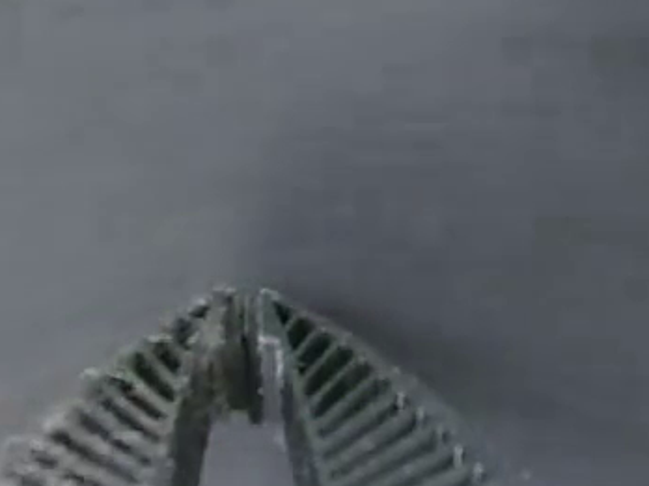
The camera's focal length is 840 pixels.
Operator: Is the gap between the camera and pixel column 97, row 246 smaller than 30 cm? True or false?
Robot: True
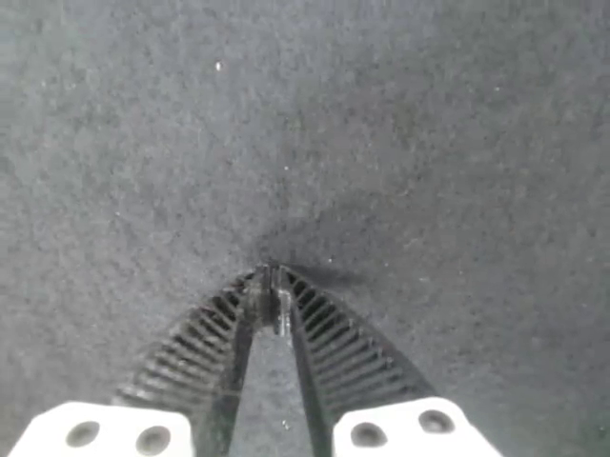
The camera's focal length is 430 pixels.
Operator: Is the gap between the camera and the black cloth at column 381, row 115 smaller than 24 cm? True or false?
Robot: True
